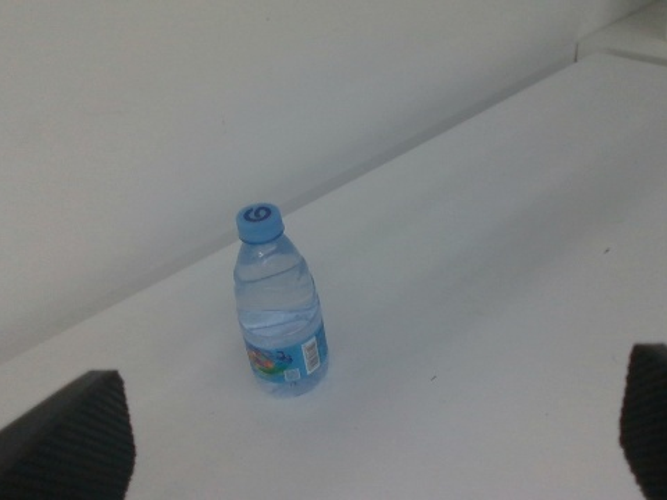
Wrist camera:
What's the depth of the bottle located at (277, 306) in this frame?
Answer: 0.461 m
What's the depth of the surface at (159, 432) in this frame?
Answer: 0.523 m
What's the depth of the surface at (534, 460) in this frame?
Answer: 0.450 m
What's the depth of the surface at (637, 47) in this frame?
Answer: 0.993 m
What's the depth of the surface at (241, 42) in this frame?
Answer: 0.662 m
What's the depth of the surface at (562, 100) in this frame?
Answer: 0.865 m
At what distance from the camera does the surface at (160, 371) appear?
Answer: 0.577 m
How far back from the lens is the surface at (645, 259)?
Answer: 0.594 m
